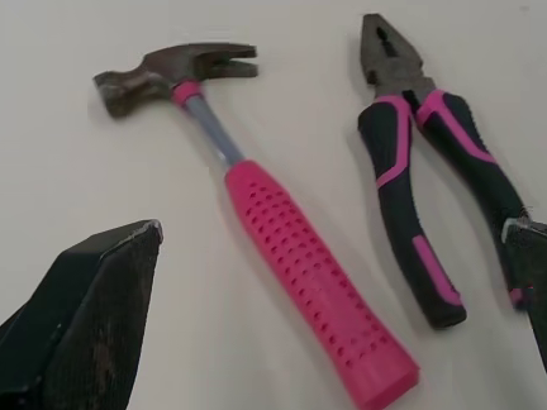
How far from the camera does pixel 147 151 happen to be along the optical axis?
0.706 feet

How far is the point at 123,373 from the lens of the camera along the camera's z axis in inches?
3.20

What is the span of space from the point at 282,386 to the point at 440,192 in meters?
0.10

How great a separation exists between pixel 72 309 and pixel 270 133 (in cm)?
16.2

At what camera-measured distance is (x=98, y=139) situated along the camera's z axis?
0.22 m

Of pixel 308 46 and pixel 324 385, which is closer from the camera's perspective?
pixel 324 385

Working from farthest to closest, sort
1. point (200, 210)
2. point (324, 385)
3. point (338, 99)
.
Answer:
point (338, 99) → point (200, 210) → point (324, 385)

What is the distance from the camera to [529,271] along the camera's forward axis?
0.09 m

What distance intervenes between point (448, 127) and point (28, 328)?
17.7 centimetres

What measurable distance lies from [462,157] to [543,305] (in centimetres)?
11.9

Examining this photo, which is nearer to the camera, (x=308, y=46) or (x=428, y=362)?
(x=428, y=362)

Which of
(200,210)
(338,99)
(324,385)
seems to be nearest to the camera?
(324,385)

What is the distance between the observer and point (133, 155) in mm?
214

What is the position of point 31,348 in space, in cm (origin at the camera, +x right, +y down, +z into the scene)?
(-2.9, 1.7, 6.0)

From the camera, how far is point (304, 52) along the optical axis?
243mm

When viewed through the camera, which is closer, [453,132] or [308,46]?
[453,132]

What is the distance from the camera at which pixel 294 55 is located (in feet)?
0.80

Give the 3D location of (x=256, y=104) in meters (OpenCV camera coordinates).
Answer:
(-0.008, -0.046, 0.228)

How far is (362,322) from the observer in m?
0.16

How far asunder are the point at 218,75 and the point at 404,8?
10.5 cm

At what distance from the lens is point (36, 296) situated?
0.07 m

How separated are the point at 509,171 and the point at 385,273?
71mm

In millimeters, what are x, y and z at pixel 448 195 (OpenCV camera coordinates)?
(71, -4, 198)
